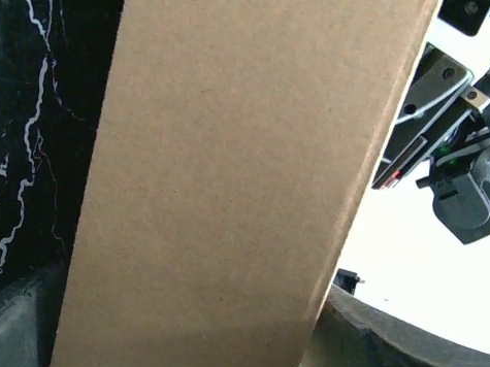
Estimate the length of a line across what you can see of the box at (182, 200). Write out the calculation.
Actual size: about 5.4 cm
Opposite edges: (88, 181), (345, 235)
Size in the image = sqrt((345 - 88)^2 + (235 - 181)^2) = 263 px
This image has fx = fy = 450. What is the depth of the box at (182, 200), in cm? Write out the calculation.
Depth = focal length * actual size / size in the image = 450 * 5.4 / 263 = 9.2 cm
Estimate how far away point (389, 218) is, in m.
0.785
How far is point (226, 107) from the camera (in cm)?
8.7
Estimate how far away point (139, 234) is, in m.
0.096
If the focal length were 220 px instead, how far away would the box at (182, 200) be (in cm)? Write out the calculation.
Depth = focal length * actual size / size in the image = 220 * 5.4 / 263 = 4.5 cm
